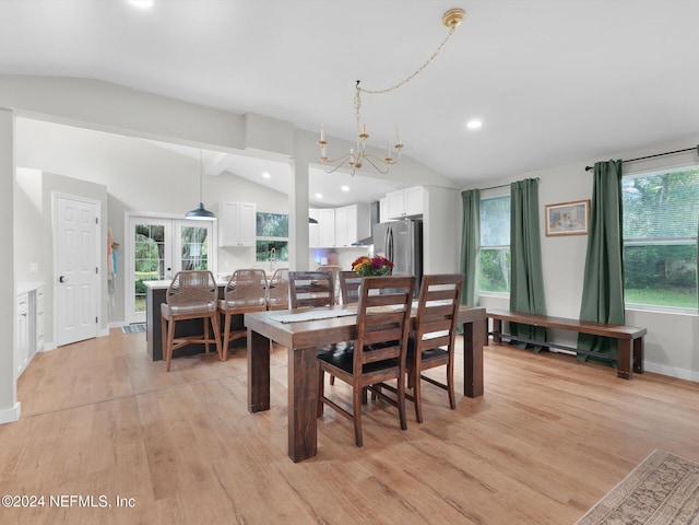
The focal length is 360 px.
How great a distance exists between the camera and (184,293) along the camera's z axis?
3801mm

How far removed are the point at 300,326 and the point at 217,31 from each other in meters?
2.02

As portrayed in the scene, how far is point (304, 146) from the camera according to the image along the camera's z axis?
159 inches

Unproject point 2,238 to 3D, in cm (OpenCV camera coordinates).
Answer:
(-245, -17, 252)

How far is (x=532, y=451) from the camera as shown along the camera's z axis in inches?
85.8

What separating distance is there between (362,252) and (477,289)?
283 centimetres

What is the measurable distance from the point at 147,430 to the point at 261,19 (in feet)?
9.26

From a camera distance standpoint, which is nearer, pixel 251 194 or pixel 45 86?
pixel 45 86

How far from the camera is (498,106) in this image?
11.1ft

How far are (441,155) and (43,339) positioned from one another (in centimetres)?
561

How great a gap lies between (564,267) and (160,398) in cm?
460

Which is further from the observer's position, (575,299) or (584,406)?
(575,299)

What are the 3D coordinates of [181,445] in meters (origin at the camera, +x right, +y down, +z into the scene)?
(-1.06, 1.15, 2.25)

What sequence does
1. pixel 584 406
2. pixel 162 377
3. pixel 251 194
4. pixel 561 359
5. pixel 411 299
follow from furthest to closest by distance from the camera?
pixel 251 194 > pixel 561 359 > pixel 162 377 > pixel 584 406 > pixel 411 299

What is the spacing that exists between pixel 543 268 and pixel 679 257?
130 centimetres

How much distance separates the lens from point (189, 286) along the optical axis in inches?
150

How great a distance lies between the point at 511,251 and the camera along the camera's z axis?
482 centimetres

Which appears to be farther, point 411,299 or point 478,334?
point 478,334

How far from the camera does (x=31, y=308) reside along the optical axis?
4.07 m

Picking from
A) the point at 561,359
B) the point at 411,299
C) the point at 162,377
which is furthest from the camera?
the point at 561,359

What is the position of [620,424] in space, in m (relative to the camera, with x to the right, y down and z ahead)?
(1.93, 1.15, 2.53)

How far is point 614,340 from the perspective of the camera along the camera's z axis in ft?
12.5

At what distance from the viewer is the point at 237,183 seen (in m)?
7.24
